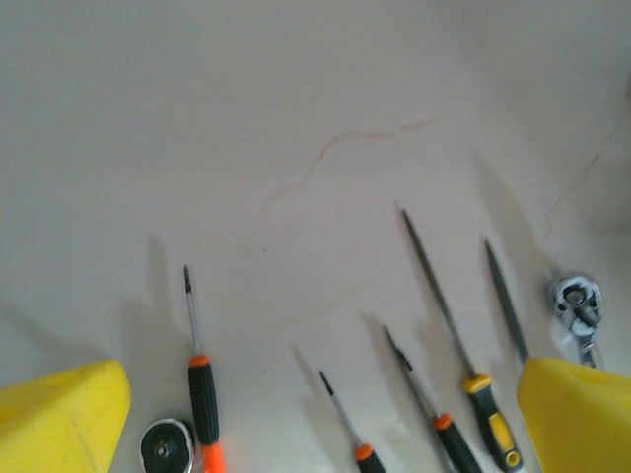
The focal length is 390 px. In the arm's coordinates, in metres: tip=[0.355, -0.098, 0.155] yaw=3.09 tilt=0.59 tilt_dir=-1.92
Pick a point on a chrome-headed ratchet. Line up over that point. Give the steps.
Chrome-headed ratchet: pixel (577, 304)
Spot straight below the gripper: (277, 321)
Gap right in the picture ≈ 0.184 m
Gap up in the picture ≈ 0.006 m
Picture right, in the arm's axes = (cos(yaw), sin(yaw)) = (cos(3.09), sin(3.09)) = (-0.999, 0.052)
Picture up, in the arm's axes = (-sin(yaw), cos(yaw)) = (-0.052, -0.999)
Move = gap right · picture right + gap up · picture up = 0.184 · (-0.999, 0.052) + 0.006 · (-0.052, -0.999) = (-0.184, 0.004) m
Goal = tip + move = (0.355, -0.098) + (-0.184, 0.004) = (0.171, -0.094) m
Distance to move = √((-0.184)² + 0.004²) = 0.184 m
Already lined up (within 0.02 m)? 0.184 ≥ 0.02, so no
